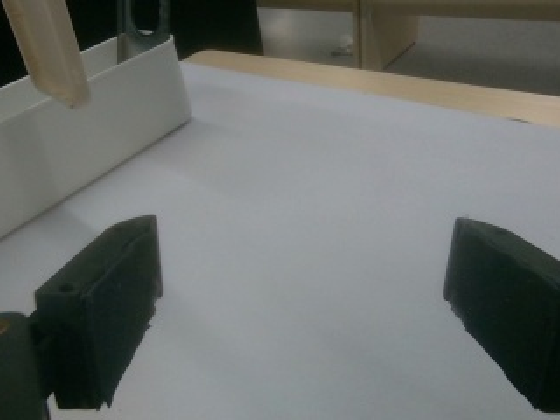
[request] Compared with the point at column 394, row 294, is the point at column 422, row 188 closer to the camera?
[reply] No.
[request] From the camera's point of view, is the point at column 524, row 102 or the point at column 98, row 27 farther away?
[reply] The point at column 98, row 27.
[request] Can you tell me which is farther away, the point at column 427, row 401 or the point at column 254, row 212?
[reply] The point at column 254, row 212.
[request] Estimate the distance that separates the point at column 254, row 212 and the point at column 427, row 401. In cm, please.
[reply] 18.3 cm.
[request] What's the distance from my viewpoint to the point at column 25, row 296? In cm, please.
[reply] 28.8 cm.
